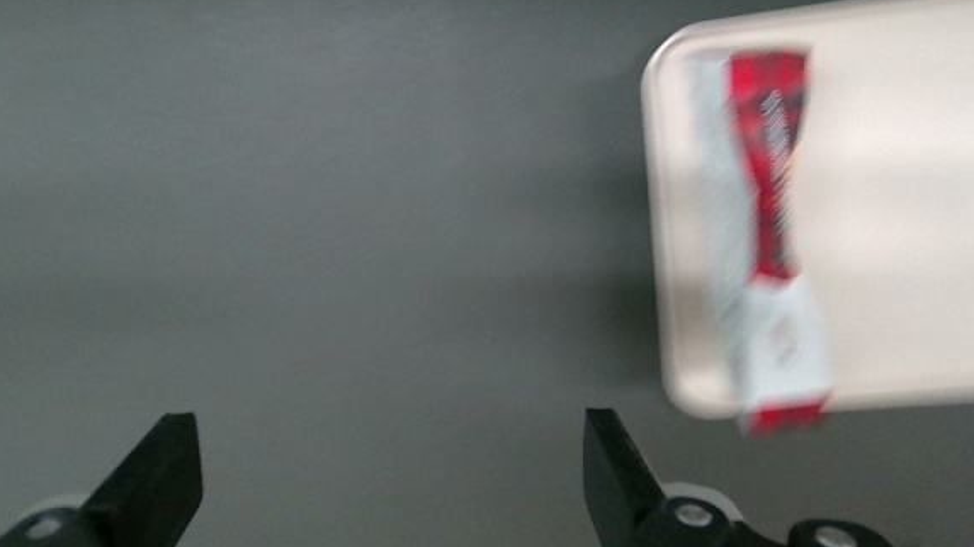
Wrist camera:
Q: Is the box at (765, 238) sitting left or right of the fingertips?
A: right
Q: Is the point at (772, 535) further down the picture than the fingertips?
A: yes
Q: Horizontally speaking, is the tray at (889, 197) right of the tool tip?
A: yes
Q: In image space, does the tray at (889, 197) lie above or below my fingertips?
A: above
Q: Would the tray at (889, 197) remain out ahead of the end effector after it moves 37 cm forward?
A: no
